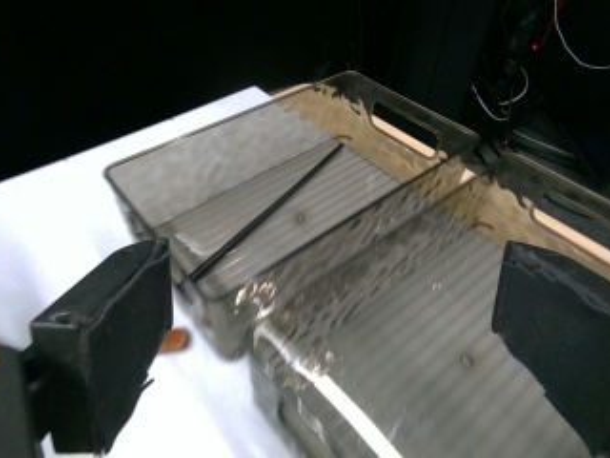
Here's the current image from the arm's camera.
I'm trying to figure out how much farther back the spot at pixel <401, 92> is than the spot at pixel <342, 149>. Any idea?
a: 98.6 centimetres
b: 163.1 centimetres
c: 59.7 centimetres
a

